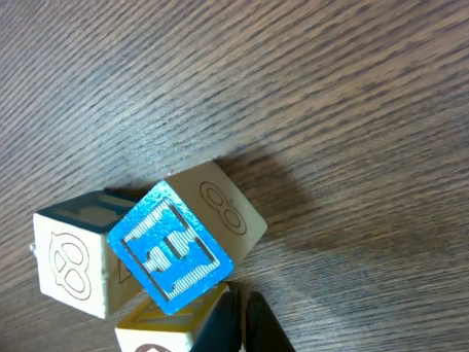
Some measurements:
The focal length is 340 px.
[request] How wide does the blue-faced cube at pixel (x=187, y=235) measure?
[reply] 1.6 inches or so.
